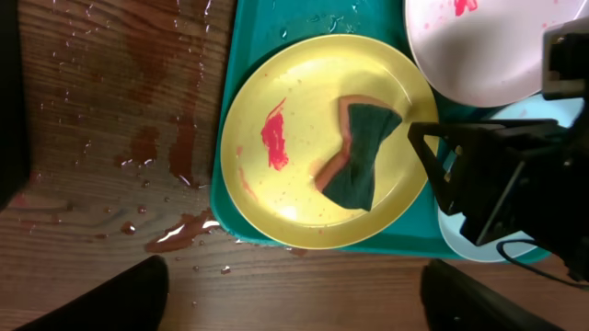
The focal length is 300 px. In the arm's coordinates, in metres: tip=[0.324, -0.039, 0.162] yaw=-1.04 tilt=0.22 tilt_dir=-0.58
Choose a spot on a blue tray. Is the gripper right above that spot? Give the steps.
Blue tray: pixel (274, 22)
Spot straight below the gripper: (254, 137)
Error right in the image ≈ 0.018 m
Error up in the image ≈ 0.088 m
Image right, in the arm's axes = (cos(yaw), sin(yaw)) = (cos(-1.04), sin(-1.04)) = (0.506, -0.862)
Image up, in the arm's axes = (-sin(yaw), cos(yaw)) = (0.862, 0.506)
Move = error right × image right + error up × image up = 0.018 × (0.506, -0.862) + 0.088 × (0.862, 0.506) = (0.085, 0.029) m
Goal = tip + move = (0.324, -0.039) + (0.085, 0.029) = (0.409, -0.010) m
Length of the move = √(0.085² + 0.029²) = 0.090 m
Lined up (within 0.02 m)? 0.090 ≥ 0.02, so no
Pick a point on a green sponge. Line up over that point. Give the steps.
Green sponge: pixel (369, 120)
Spot straight below the gripper: (254, 137)
Error right in the image ≈ 0.087 m
Error up in the image ≈ 0.017 m
Image right, in the arm's axes = (cos(yaw), sin(yaw)) = (cos(-1.04), sin(-1.04)) = (0.506, -0.862)
Image up, in the arm's axes = (-sin(yaw), cos(yaw)) = (0.862, 0.506)
Move = error right × image right + error up × image up = 0.087 × (0.506, -0.862) + 0.017 × (0.862, 0.506) = (0.059, -0.066) m
Goal = tip + move = (0.324, -0.039) + (0.059, -0.066) = (0.383, -0.105) m
Length of the move = √(0.059² + (-0.066)²) = 0.089 m
Lined up already (within 0.02 m)? 0.089 ≥ 0.02, so no
